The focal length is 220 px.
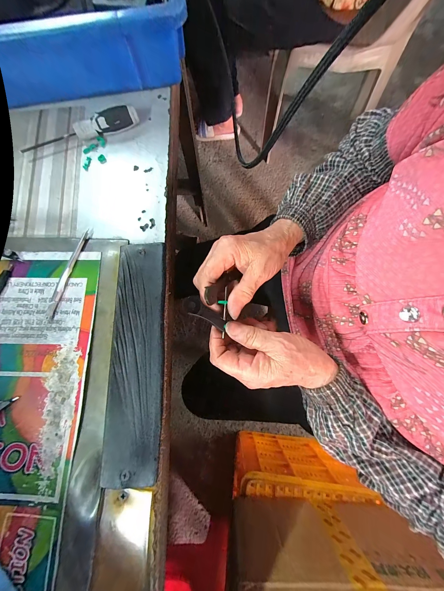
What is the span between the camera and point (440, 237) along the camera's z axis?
0.156 metres

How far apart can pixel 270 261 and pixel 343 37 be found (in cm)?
15.3

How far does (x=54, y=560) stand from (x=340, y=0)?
1.132m

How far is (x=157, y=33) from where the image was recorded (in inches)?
9.17

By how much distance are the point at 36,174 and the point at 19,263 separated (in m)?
0.122

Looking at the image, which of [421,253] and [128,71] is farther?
[128,71]

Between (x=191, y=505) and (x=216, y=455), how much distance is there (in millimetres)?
175

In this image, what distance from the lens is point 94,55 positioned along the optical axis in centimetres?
25.3

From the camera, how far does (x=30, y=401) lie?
8.33 inches

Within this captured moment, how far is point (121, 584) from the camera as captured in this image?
0.577 feet

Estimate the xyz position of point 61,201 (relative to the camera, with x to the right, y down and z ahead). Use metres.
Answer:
(-0.195, -0.114, 0.261)

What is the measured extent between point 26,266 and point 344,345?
1.219 feet

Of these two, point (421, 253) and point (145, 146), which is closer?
point (421, 253)

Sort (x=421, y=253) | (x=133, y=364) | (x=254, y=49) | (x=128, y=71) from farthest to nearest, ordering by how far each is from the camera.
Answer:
(x=254, y=49), (x=128, y=71), (x=133, y=364), (x=421, y=253)

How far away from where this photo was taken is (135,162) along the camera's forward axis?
0.272m

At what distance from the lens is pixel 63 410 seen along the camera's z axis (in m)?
0.207

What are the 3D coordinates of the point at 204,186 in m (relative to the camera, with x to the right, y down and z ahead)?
(-0.086, -0.528, 1.038)

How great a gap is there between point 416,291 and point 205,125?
1.218 meters

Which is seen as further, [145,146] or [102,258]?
[145,146]

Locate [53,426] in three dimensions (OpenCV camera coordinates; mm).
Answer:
(-160, 125, 205)

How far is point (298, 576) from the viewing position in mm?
332

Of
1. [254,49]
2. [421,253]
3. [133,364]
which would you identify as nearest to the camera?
[421,253]

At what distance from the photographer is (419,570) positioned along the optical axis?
349 millimetres
